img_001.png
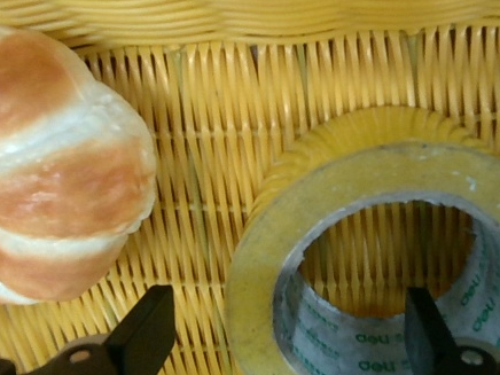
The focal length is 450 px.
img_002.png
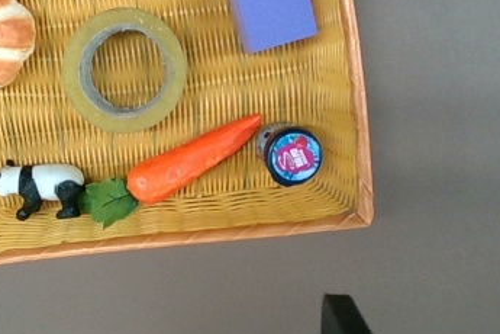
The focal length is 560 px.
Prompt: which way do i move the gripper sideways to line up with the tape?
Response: left

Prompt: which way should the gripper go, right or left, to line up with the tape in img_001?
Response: right

